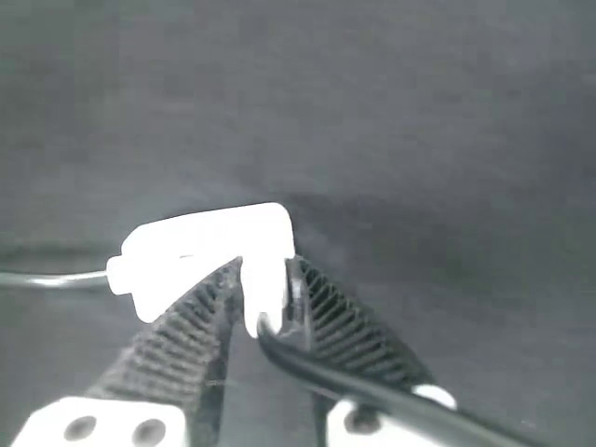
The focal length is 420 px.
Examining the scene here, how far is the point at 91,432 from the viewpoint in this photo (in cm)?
7.4

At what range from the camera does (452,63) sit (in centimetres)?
11.7

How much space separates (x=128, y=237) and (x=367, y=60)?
9.2 cm

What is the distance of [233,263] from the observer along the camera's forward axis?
12.7 centimetres

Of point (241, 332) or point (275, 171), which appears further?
point (241, 332)

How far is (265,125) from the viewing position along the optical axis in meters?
0.125

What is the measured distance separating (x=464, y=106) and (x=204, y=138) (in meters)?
0.076

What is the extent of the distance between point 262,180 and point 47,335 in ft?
0.326

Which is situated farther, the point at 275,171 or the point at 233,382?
the point at 233,382

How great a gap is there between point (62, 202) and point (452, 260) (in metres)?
0.127

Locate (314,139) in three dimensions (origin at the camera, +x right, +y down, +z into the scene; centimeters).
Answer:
(0.6, -2.3, 12.6)

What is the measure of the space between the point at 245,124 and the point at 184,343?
0.064 metres

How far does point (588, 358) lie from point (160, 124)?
0.543 ft

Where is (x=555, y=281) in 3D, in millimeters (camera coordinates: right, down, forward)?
(86, 21, 140)

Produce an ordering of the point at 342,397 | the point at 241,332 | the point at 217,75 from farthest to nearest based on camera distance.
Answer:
the point at 241,332, the point at 217,75, the point at 342,397

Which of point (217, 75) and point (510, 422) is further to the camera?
point (510, 422)

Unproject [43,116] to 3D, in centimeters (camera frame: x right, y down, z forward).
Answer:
(-7.4, -3.0, 12.6)

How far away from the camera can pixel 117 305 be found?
0.149m

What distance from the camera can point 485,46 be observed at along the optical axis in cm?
11.5

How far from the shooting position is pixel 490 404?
0.520ft

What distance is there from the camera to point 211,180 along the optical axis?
0.131 m

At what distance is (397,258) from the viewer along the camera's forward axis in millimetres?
139

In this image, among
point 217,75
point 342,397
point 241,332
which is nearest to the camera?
point 342,397
